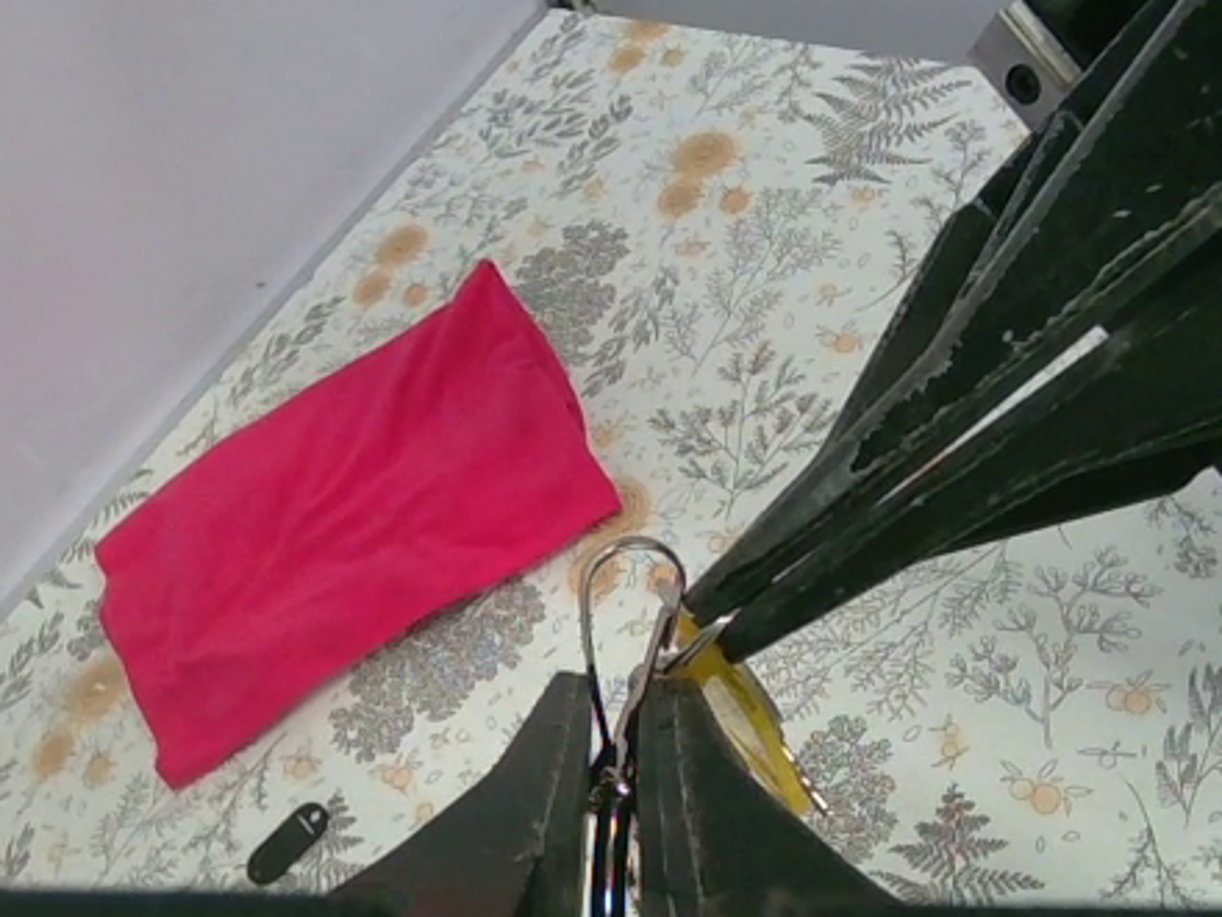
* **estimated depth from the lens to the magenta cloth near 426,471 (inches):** 24
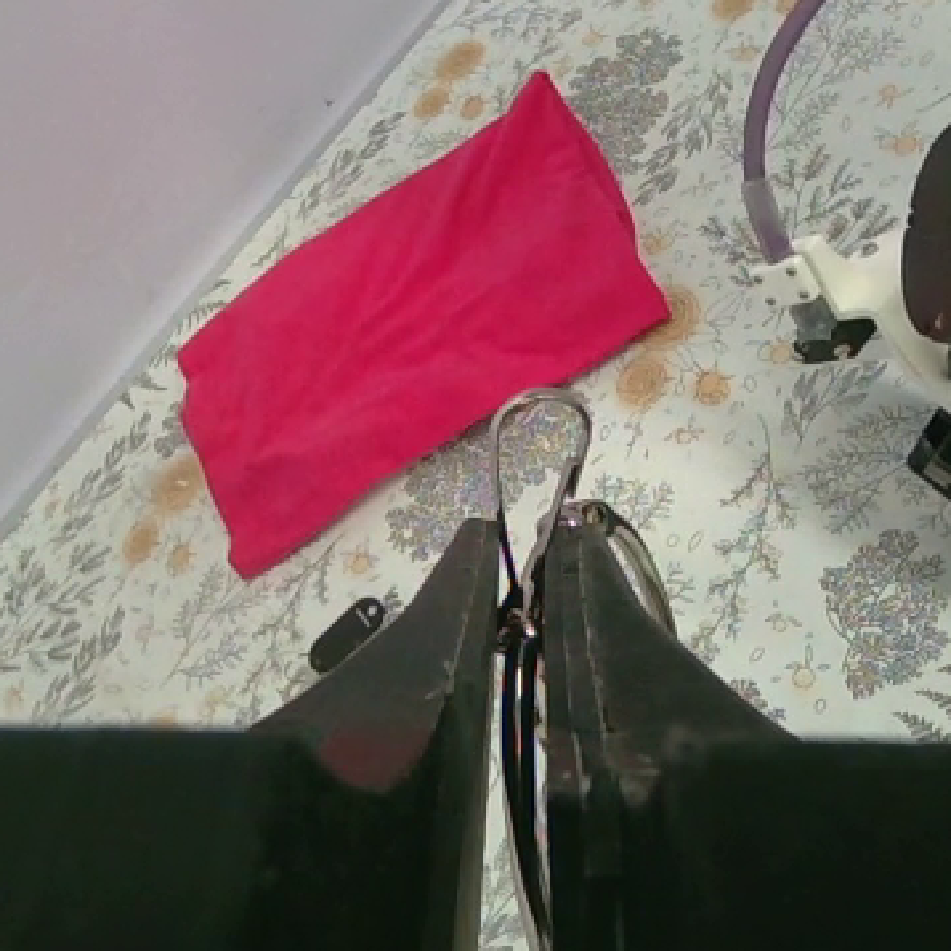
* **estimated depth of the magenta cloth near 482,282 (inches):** 24
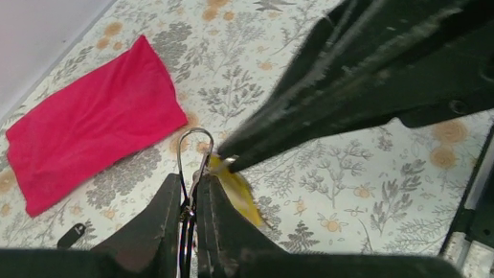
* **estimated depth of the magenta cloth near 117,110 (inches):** 24
